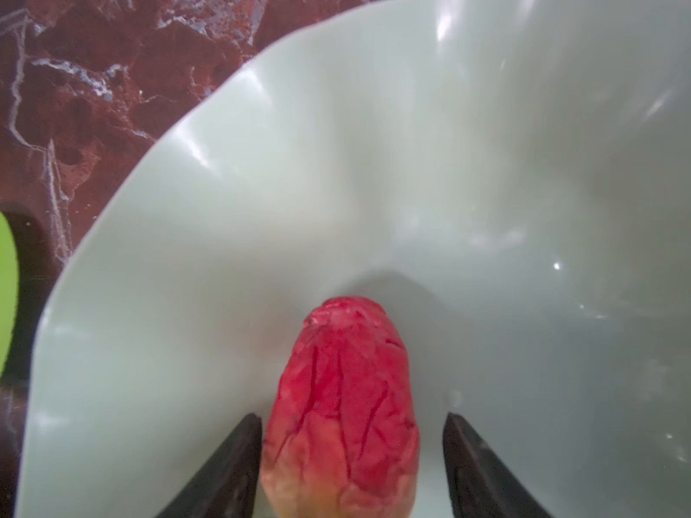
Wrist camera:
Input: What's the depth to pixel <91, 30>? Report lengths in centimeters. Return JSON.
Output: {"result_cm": 16.3}
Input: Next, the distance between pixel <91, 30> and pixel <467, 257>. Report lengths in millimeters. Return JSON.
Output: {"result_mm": 226}
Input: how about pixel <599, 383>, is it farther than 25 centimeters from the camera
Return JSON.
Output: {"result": false}
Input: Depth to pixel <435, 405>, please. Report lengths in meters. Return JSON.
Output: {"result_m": 0.113}
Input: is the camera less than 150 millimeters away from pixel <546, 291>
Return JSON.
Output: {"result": true}
